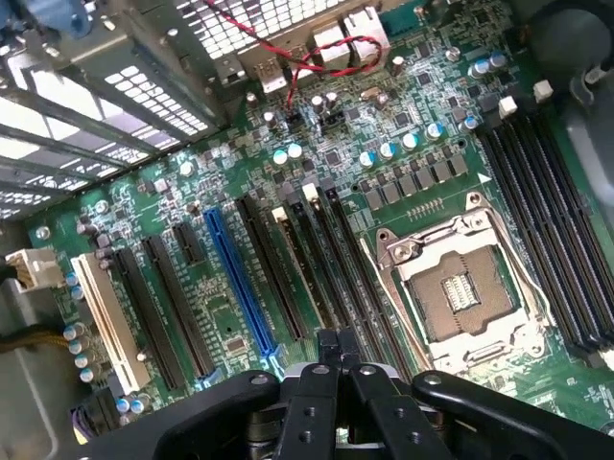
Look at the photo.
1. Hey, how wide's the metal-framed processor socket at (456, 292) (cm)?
about 6.6 cm
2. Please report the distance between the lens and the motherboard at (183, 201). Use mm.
about 228 mm
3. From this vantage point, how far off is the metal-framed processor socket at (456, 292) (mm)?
about 217 mm
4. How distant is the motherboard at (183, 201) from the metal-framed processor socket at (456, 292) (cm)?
about 16.9 cm
